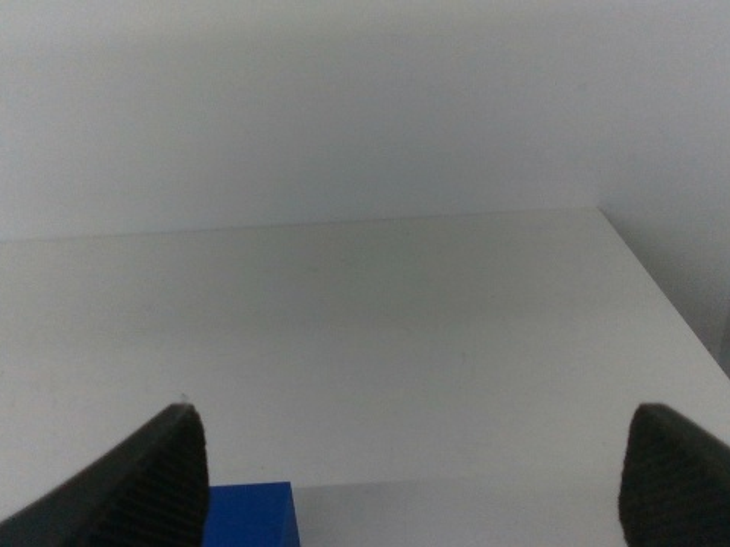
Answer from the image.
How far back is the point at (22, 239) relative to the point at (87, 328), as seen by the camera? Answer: Subtracting the depth of the point at (87, 328) from that of the point at (22, 239) gives 15.3cm.
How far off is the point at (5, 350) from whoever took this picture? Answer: The depth of the point at (5, 350) is 47.9cm.
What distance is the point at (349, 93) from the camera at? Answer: The distance from the camera to the point at (349, 93) comes out to 58.9cm.
